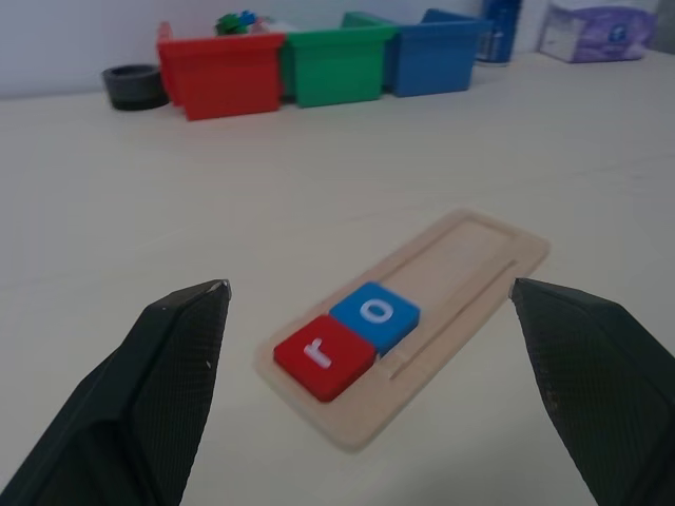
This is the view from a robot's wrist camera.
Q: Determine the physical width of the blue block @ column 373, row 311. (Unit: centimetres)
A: ~3.4 centimetres
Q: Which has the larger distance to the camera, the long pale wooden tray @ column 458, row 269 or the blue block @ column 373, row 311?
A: The long pale wooden tray
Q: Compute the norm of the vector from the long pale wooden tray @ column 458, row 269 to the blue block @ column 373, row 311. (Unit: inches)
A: ~2.6 inches
